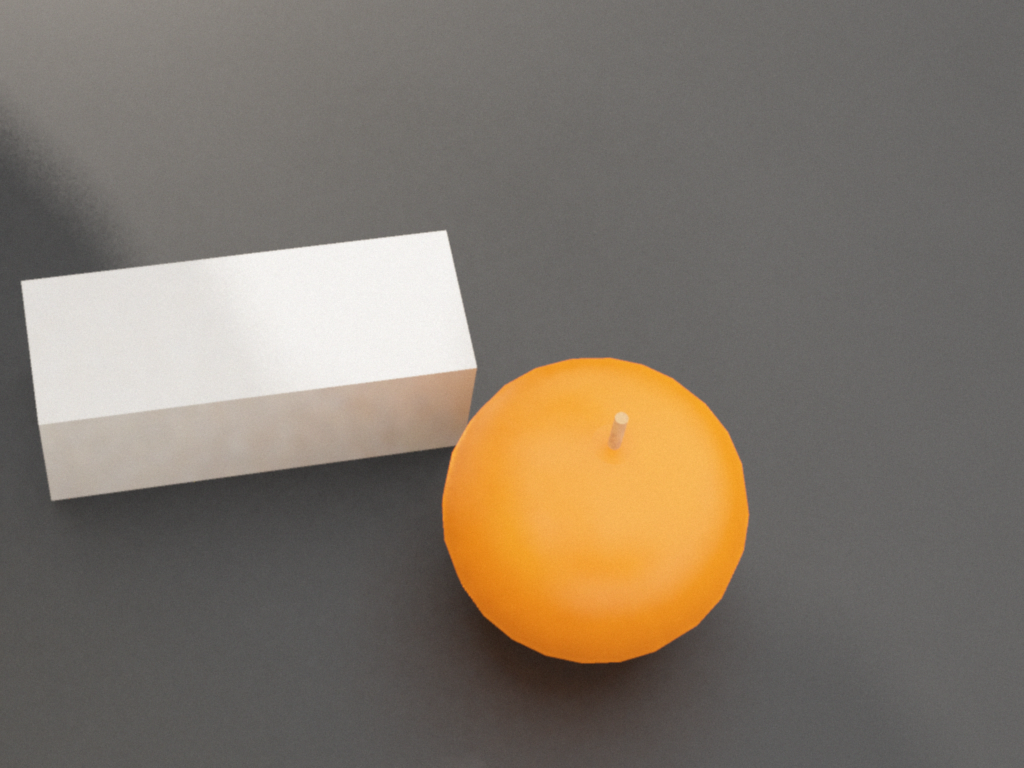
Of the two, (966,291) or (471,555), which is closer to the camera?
(471,555)

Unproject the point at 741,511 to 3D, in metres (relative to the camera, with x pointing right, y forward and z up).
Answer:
(0.044, 0.444, -0.025)

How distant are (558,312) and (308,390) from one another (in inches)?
2.96

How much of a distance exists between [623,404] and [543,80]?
5.05 inches

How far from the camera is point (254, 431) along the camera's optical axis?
467 mm

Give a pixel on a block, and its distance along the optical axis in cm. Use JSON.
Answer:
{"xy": [248, 363], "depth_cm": 45.7}

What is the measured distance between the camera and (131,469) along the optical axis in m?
0.470

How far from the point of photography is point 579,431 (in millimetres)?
432

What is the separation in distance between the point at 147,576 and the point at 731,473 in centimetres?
12.1

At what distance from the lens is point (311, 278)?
1.537 feet

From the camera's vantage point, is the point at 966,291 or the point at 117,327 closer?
the point at 117,327

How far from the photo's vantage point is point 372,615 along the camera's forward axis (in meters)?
0.469

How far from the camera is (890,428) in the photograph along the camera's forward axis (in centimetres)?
50.3

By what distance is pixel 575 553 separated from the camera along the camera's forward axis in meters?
0.427

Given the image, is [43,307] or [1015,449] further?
[1015,449]

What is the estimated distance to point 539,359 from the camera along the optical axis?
0.503m

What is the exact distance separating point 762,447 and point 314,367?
102 millimetres

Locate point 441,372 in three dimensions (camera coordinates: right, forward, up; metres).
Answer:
(-0.014, 0.461, 0.002)
